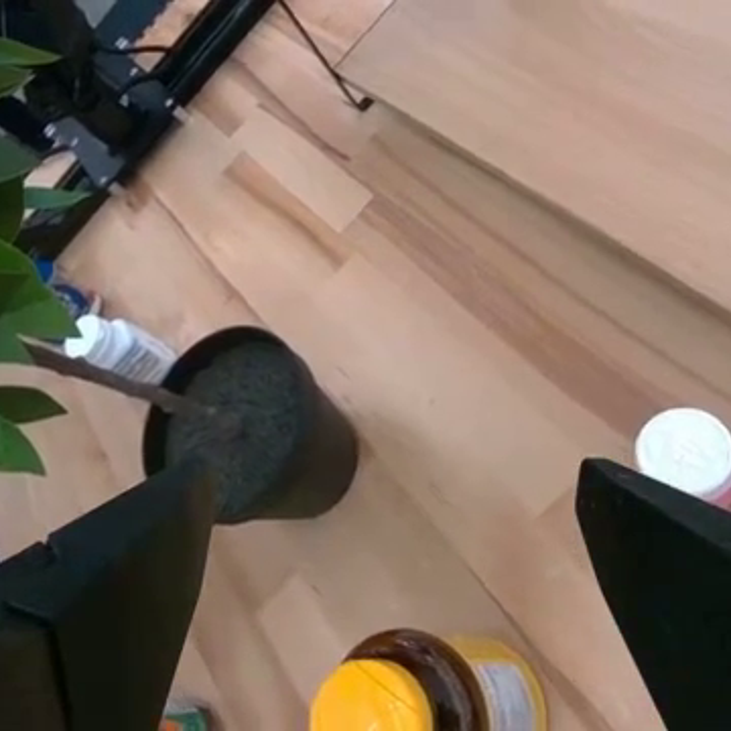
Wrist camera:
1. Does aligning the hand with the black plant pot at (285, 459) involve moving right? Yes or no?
no
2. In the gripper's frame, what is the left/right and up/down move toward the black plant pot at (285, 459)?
It's 42 mm left and 118 mm down.
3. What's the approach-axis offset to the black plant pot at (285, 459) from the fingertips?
Close to 224 mm.
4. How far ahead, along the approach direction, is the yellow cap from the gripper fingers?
91 mm ahead.
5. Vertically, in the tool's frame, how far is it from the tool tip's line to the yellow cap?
Around 147 mm down, I think.
